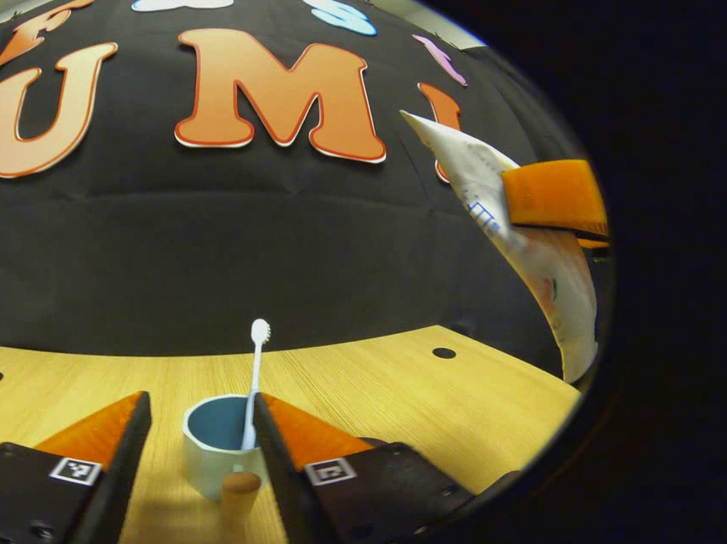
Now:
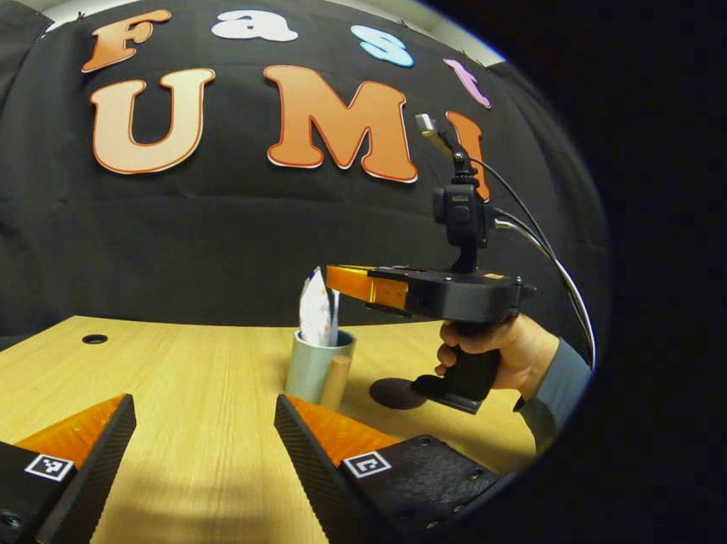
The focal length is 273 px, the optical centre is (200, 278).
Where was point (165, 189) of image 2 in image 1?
[52, 191]
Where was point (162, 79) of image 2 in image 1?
[59, 62]
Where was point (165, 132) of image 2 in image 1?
[51, 121]
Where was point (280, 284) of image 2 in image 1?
[203, 305]
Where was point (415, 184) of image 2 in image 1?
[383, 164]
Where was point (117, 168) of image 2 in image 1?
[1, 172]
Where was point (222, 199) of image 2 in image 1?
[118, 197]
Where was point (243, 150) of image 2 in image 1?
[145, 132]
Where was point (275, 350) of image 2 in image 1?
[193, 397]
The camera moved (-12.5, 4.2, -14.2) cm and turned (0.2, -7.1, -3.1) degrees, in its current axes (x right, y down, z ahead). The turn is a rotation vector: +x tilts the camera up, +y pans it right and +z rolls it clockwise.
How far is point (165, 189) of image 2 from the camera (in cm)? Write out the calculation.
In image 1: (52, 191)
Lens distortion: too large to triangulate
Depth by eye ≈ 58.9 cm
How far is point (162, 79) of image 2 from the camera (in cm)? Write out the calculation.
In image 1: (59, 62)
Lens distortion: too large to triangulate
Depth by eye ≈ 50.2 cm
